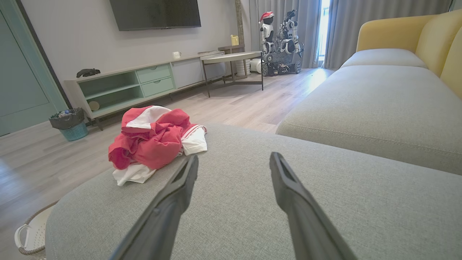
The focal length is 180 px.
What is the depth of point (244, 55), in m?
2.033
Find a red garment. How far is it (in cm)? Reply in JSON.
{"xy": [146, 143], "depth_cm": 35.1}
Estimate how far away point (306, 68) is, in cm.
337.5
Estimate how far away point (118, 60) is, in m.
2.003
